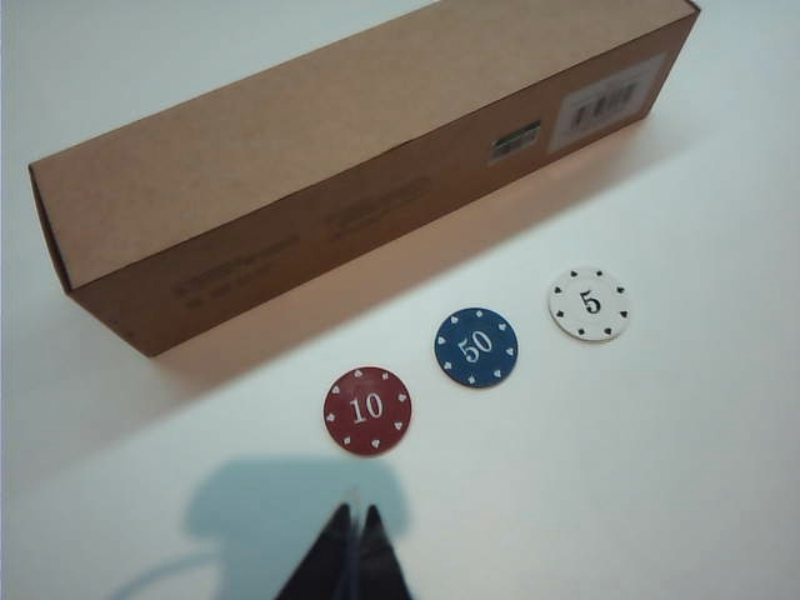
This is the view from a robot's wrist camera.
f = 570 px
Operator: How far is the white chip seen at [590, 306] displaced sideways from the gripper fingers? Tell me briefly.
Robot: 9.4 cm to the right, more or less.
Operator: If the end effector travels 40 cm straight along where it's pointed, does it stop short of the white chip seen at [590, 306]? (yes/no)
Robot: no
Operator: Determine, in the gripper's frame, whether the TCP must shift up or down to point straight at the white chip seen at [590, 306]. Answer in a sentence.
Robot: Go down.
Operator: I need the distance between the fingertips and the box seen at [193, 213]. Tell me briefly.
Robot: Looks like 15.7 cm.
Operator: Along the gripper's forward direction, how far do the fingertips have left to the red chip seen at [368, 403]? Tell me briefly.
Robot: Close to 13.4 cm.
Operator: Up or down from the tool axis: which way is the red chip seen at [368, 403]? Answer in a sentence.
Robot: It's down.
